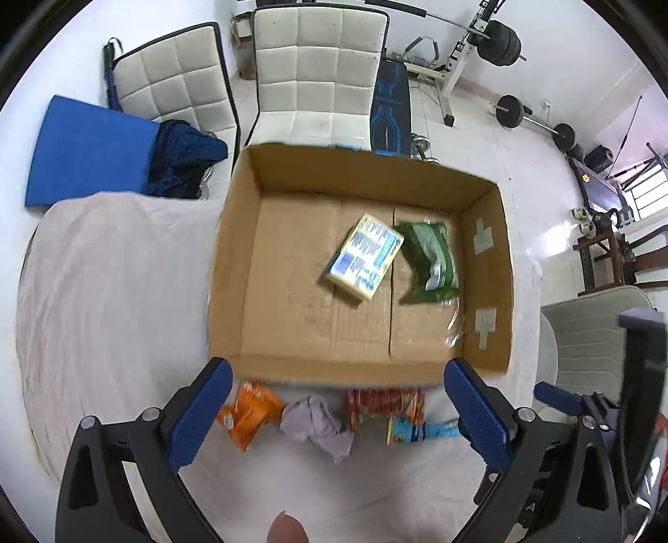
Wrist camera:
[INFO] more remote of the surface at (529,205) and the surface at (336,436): the surface at (529,205)
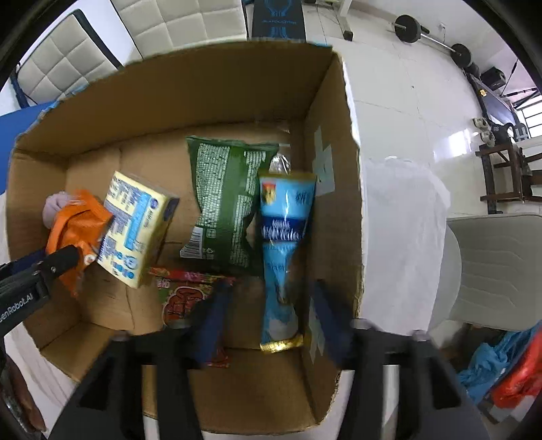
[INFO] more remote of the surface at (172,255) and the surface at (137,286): the surface at (172,255)
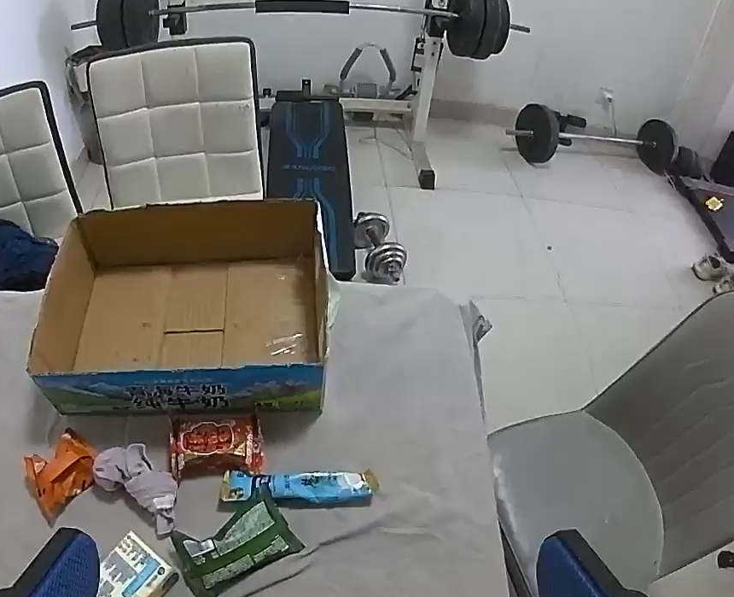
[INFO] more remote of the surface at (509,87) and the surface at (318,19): the surface at (509,87)
